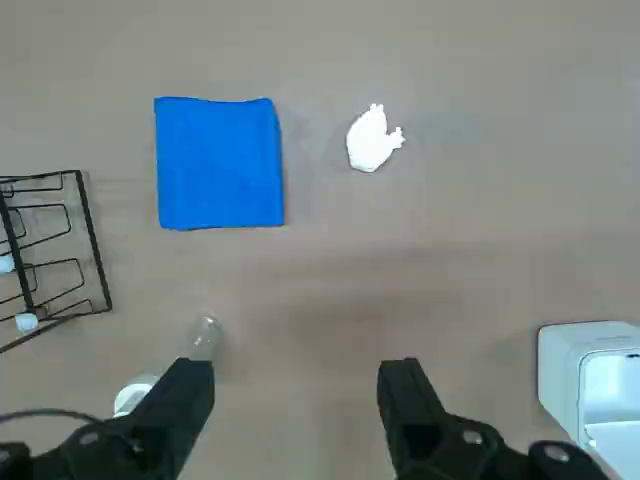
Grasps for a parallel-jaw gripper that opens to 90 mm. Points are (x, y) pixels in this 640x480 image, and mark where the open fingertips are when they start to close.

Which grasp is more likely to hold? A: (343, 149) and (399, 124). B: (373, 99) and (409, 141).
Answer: A

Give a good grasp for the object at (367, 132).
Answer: [[349, 118], [390, 162]]

